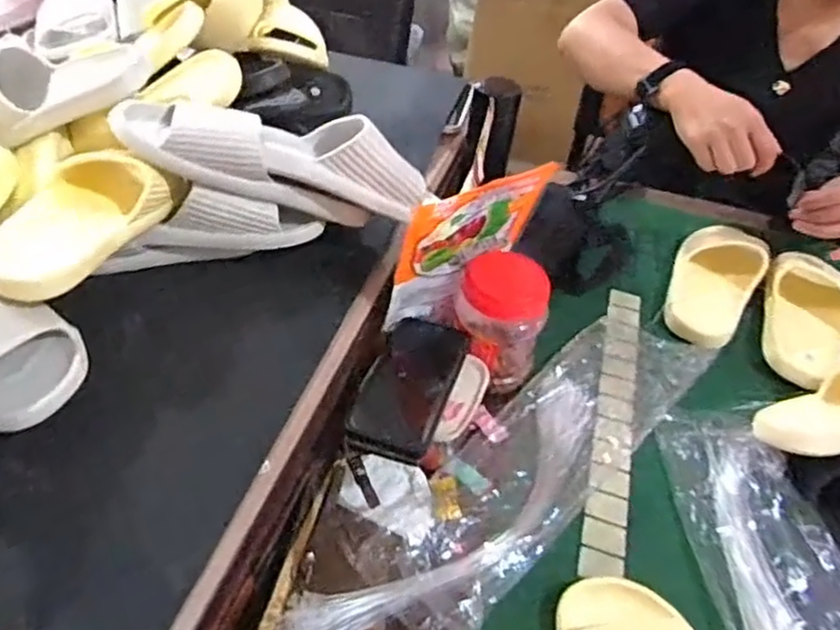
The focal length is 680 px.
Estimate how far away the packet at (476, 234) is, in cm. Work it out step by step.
Edge pixels: (524, 171), (388, 330)
Real span across the line of sight ≈ 21.6 cm
Span in pixels = sqrt((524 - 388)^2 + (330 - 171)^2) = 209 px
Distance = focal length * real span / span in pixels = 680 * 21.6 / 209 = 70.3 cm
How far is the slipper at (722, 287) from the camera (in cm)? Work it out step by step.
Edge pixels: (738, 229), (683, 341)
Real span across the line of sight ≈ 16.1 cm
Span in pixels = sqrt((738 - 683)^2 + (341 - 229)^2) = 125 px
Distance = focal length * real span / span in pixels = 680 * 16.1 / 125 = 87.6 cm
